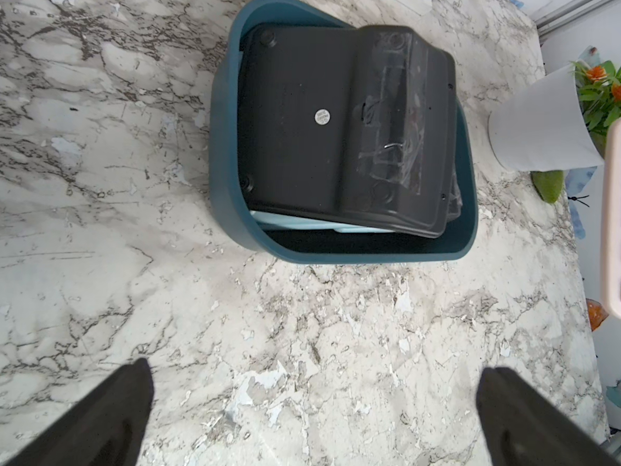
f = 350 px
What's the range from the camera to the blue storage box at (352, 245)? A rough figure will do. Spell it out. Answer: Twenty-five centimetres.
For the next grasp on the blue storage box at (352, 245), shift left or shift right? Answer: Right.
